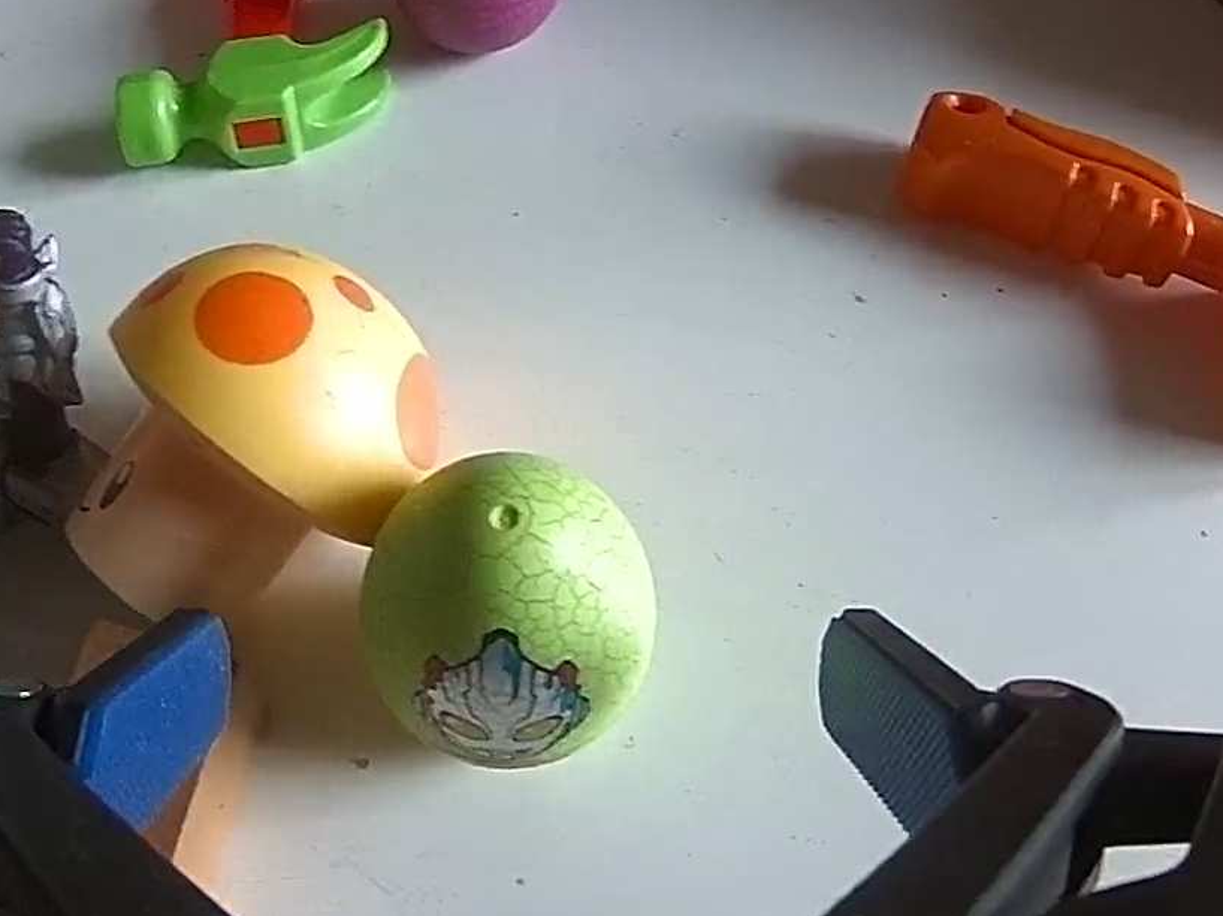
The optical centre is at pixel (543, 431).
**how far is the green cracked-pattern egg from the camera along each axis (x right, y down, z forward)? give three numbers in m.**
(-0.004, 0.029, 0.151)

